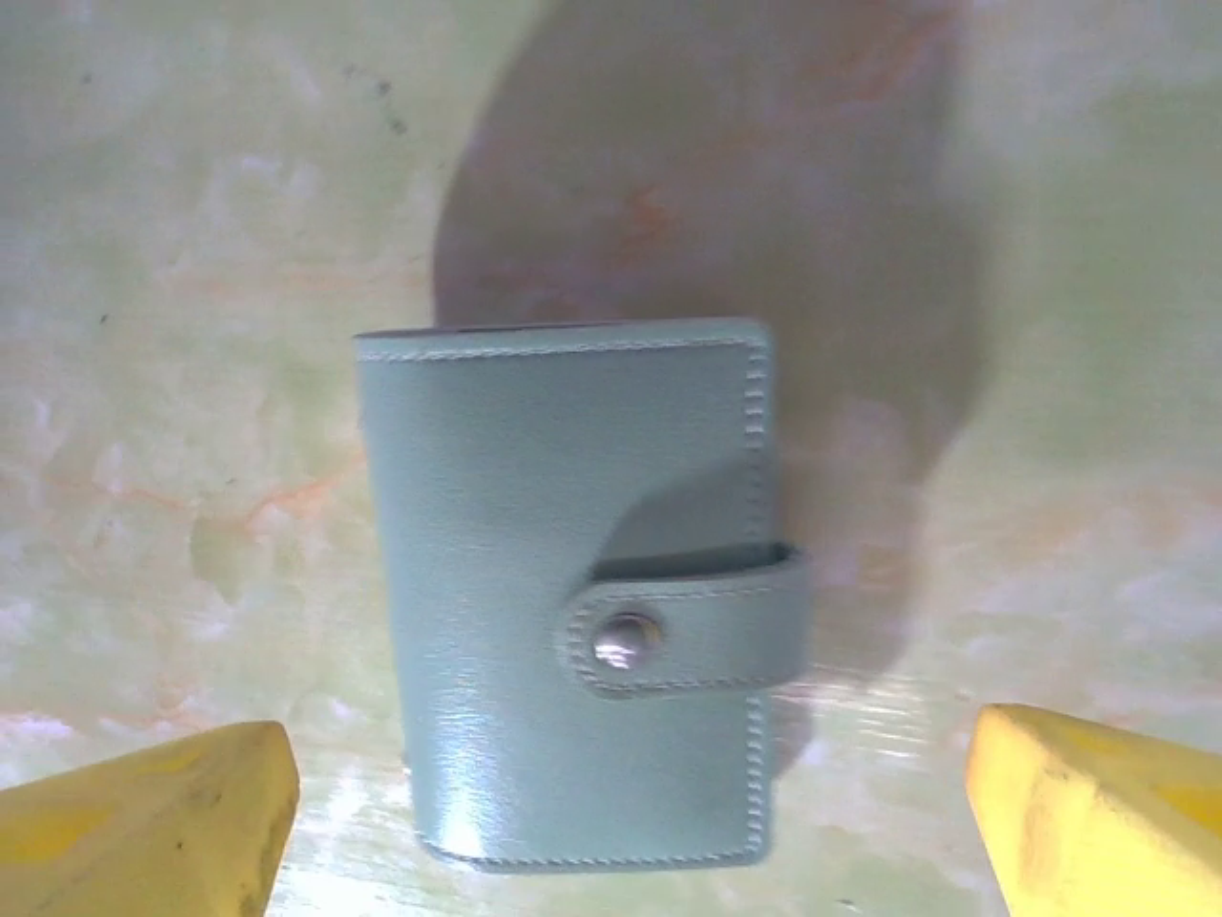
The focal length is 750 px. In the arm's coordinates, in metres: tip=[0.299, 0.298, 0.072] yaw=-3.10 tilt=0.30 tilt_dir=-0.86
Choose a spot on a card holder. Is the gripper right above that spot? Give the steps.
Card holder: pixel (596, 587)
Spot straight below the gripper: (666, 639)
Error right in the image ~ -0.012 m
Error up in the image ~ 0.008 m
Image right, in the arm's axes = (cos(yaw), sin(yaw)) = (cos(-3.10), sin(-3.10)) = (-0.999, -0.042)
Image up, in the arm's axes = (-sin(yaw), cos(yaw)) = (0.042, -0.999)
Move = error right * image right + error up * image up = -0.012 * (-0.999, -0.042) + 0.008 * (0.042, -0.999) = (0.012, -0.007) m
New position = tip + move = (0.299, 0.298) + (0.012, -0.007) = (0.311, 0.291) m
Distance to move = sqrt(0.012**2 + (-0.007)**2) = 0.014 m
Lined up (within 0.02 m)? 0.014 < 0.02, so yes
